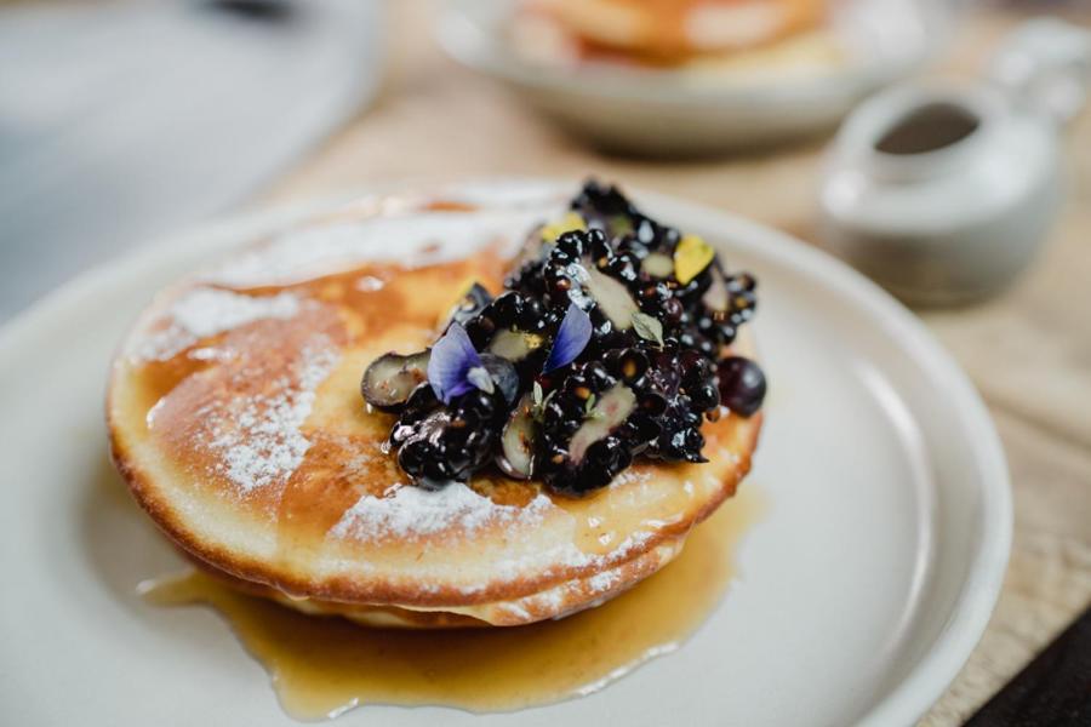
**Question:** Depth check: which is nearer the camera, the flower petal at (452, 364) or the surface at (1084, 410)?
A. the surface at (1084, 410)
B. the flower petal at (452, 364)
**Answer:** B.

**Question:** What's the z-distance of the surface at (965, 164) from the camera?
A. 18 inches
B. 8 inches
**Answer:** A.

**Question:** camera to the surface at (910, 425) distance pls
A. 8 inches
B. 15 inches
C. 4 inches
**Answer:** B.

